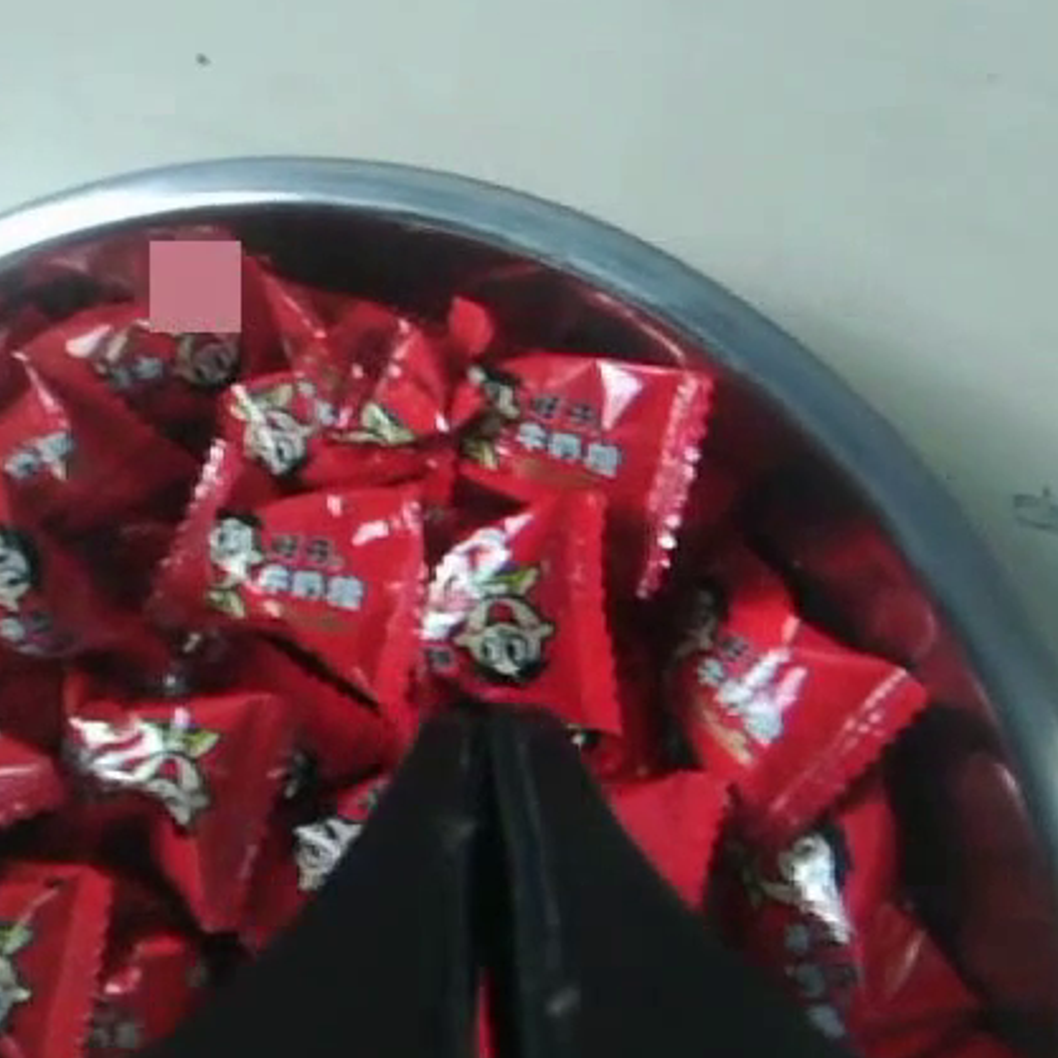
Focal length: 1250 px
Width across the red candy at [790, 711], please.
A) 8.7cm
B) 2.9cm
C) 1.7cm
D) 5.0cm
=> B
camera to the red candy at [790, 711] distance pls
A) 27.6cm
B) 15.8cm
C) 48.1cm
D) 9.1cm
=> B
